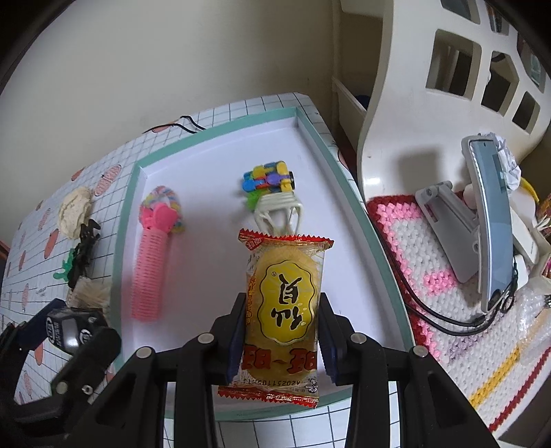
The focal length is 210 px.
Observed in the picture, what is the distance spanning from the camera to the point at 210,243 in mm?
187

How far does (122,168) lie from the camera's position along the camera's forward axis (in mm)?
284

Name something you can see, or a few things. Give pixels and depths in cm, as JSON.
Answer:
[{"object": "snack pack", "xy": [283, 299], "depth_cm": 10.2}]

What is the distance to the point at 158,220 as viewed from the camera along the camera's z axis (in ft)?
0.543

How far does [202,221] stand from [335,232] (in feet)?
0.414

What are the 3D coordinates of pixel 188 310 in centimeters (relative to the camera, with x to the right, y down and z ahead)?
(-7.7, 5.7, 16.2)

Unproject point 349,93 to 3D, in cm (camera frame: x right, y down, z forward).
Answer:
(11.9, -25.5, 28.1)

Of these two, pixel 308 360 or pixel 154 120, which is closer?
pixel 308 360

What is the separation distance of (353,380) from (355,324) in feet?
0.274

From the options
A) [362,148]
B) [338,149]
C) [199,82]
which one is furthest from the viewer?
[199,82]

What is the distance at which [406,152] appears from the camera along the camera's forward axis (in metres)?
0.189

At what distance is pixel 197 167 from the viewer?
0.237 meters

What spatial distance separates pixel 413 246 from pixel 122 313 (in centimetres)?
28.8

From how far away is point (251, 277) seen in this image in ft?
0.363

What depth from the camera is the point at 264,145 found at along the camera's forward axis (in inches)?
9.40

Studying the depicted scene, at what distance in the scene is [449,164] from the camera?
0.194m

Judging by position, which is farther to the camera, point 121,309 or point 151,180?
point 151,180

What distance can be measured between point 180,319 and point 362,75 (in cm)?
51.4
